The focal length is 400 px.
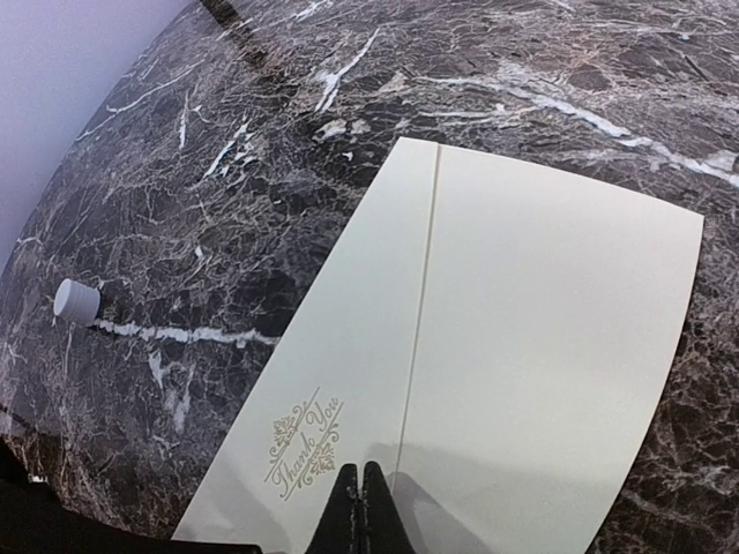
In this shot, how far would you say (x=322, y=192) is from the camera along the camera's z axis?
15.3 centimetres

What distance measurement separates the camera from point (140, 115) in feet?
1.03

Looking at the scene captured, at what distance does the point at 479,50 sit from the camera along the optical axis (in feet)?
0.50

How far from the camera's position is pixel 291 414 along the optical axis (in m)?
0.12

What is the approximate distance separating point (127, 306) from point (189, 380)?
0.07 meters

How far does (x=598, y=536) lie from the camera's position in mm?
68

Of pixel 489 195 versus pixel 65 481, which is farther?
pixel 65 481

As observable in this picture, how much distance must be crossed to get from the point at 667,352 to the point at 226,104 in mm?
259

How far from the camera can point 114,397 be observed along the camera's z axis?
0.16 metres

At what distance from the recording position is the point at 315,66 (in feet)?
0.66

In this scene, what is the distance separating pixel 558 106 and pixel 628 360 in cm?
9.2

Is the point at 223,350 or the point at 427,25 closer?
the point at 223,350

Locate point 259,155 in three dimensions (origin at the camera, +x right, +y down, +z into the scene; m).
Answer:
(-0.049, -0.060, 0.185)

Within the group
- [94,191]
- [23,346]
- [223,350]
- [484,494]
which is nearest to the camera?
[484,494]

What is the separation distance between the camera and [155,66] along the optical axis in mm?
387

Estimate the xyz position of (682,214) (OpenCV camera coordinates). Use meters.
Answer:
(0.094, -0.019, 0.088)

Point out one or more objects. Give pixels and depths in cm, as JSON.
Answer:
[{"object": "small white cap", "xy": [77, 300], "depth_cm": 18.7}]

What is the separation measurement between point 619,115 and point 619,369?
0.289 feet
